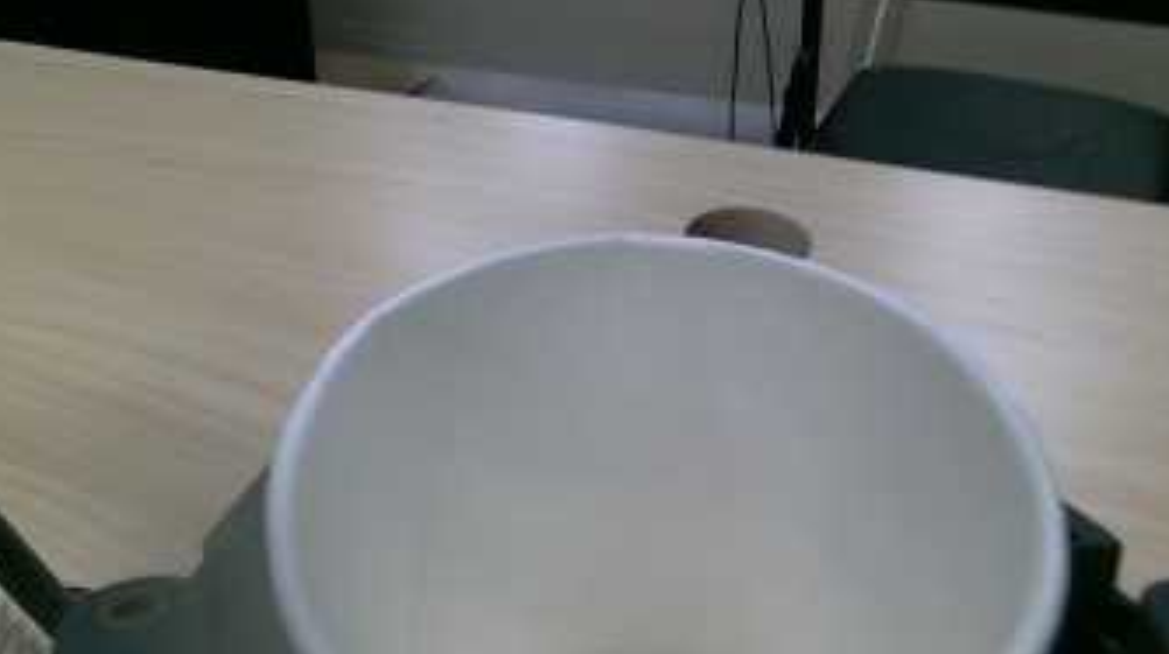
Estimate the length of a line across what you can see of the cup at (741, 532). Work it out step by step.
Actual span ≈ 6.6 cm
Edges: (267, 527), (1061, 537)
Span in the image = √((1061 − 267)² + (537 − 527)²) = 794 px
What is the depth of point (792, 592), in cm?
9.9
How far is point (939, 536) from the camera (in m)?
0.076
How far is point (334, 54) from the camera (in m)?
1.591
